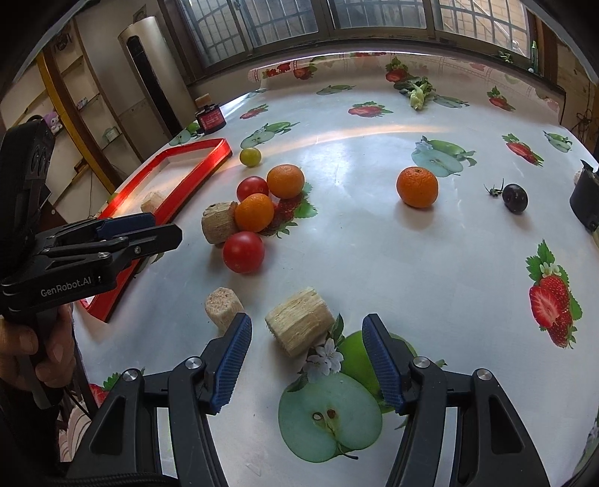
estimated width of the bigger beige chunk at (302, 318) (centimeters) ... 3.3
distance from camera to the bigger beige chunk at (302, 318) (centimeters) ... 12.0
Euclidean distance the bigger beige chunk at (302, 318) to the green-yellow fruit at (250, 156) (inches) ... 8.8
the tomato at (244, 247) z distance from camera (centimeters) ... 15.8
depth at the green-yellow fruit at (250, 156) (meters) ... 0.262
